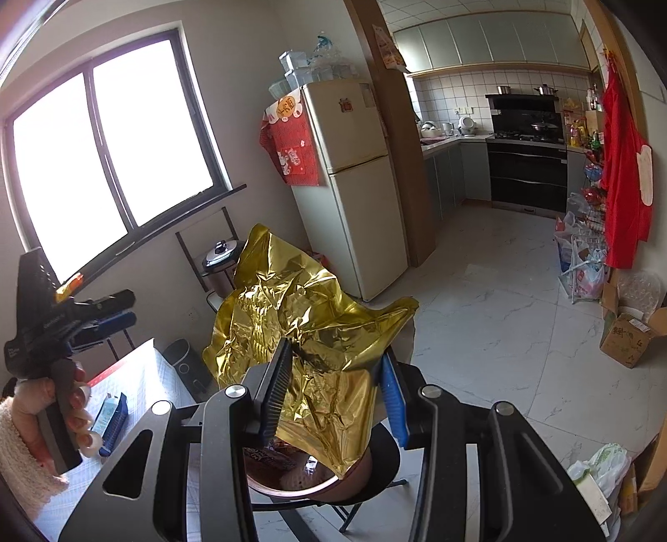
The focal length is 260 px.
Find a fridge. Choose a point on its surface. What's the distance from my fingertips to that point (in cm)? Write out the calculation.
Where the fingertips would meet: at (334, 348), depth: about 12.9 cm
Fridge: at (350, 215), depth: about 137.1 cm
Forward = object depth - fingertip depth = 137.1 - 12.9 = 124.2 cm
Right of the fingertips: about 10.1 cm
Down from the fingertips: about -37.7 cm
Distance = sqrt(forward^2 + right^2 + down^2) = sqrt(124.2^2 + 10.1^2 + (-37.7)^2) = 130.2 cm
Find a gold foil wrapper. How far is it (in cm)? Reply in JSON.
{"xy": [286, 294], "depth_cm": 13.1}
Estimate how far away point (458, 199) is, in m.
2.542
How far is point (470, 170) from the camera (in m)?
2.364
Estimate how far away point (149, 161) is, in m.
1.191
